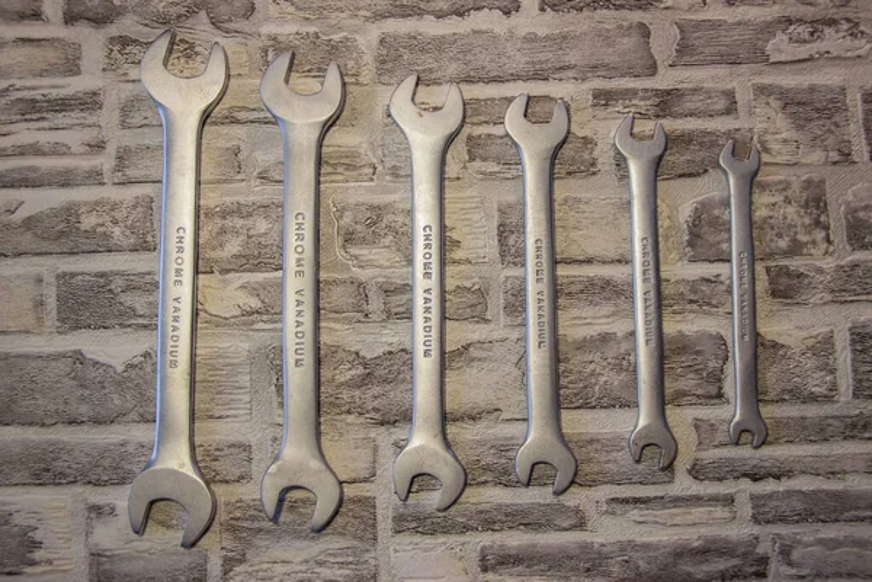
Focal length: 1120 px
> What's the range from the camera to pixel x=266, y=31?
It's roughly 0.466 metres from the lens.
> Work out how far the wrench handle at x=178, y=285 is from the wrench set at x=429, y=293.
Looks like 0.100 metres.
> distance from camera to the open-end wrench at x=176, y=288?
Around 0.445 metres.
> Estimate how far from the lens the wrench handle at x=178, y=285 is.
That's 0.445 metres.
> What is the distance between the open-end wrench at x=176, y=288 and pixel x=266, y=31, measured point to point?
That's roughly 0.114 metres.
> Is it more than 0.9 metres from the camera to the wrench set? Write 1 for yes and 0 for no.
0
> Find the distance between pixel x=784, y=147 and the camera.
About 0.464 metres from the camera.
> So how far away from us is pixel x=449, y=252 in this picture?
Maybe 0.457 metres.
